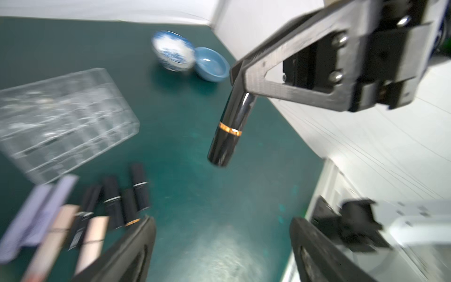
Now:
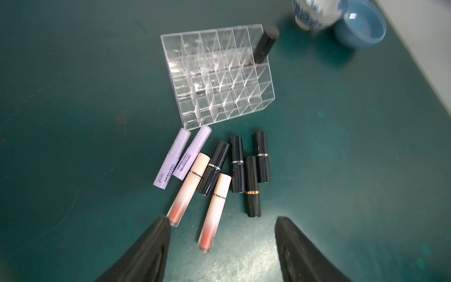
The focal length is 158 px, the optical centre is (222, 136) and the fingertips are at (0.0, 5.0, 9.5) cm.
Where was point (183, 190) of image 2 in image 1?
[39, 254]
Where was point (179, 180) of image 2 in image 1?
[34, 245]
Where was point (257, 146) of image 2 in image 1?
[133, 178]
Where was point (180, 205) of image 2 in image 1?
[36, 273]
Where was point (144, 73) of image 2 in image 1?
out of view
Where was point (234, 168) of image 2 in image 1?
[108, 206]
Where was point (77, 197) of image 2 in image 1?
out of view
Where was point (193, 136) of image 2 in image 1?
[53, 190]
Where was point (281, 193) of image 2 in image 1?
[165, 212]
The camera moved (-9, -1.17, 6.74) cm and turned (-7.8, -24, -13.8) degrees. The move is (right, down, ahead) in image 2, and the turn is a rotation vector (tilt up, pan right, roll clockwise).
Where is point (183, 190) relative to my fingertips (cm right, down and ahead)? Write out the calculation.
In image 1: (39, 254)
Lens distortion: small
Without the rotation = (39, 254) rotated by (7.8, 24, 13.8) degrees = (141, 172)
Shift in x = 141 - 183 = -42 px
Pixels from centre = 141 - 222 = -81 px
Depth = (focal length · move right - pixels from centre · move ahead) / shift = (158 · (-9) - (-81) · 6.74) / (-42) = (-1422 - (-545.94)) / (-42) = -876.06 / (-42) = 20.9 cm
Right of the camera ≈ -5.2 cm
Down from the camera ≈ 6.6 cm
Offset = (right, down, depth) - fingertips = (-5.2, 6.6, 20.9) - (0.0, 5.0, 9.5) = (-5.2, 1.6, 11.4) cm
Between the fingers? no
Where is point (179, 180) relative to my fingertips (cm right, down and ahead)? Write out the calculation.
In image 1: (34, 245)
Lens distortion: small
Without the rotation = (34, 245) rotated by (7.8, 24, 13.8) degrees = (140, 165)
Shift in x = 140 - 179 = -39 px
Pixels from centre = 140 - 222 = -82 px
Depth = (focal length · move right - pixels from centre · move ahead) / shift = (158 · (-9) - (-82) · 6.74) / (-39) = (-1422 - (-552.68)) / (-39) = -869.32 / (-39) = 22.3 cm
Right of the camera ≈ -6.1 cm
Down from the camera ≈ 5.8 cm
Offset = (right, down, depth) - fingertips = (-6.1, 5.8, 22.3) - (0.0, 5.0, 9.5) = (-6.1, 0.8, 12.8) cm
Between the fingers? no
